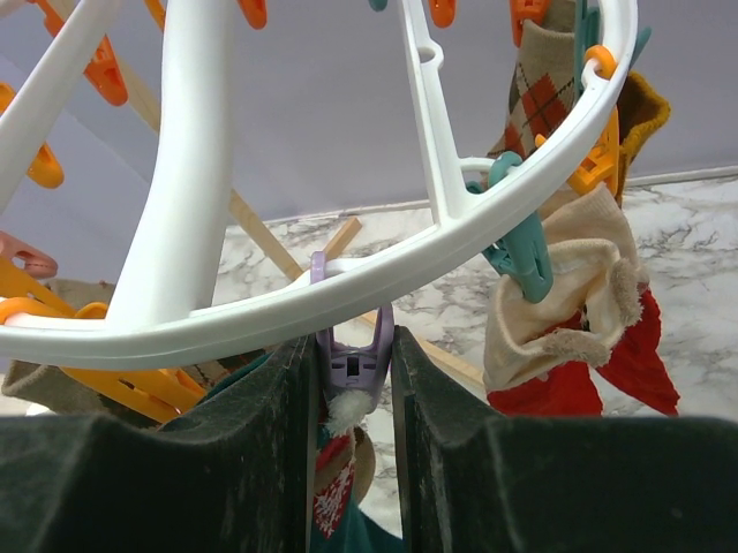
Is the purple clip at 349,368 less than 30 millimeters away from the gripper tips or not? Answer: Yes.
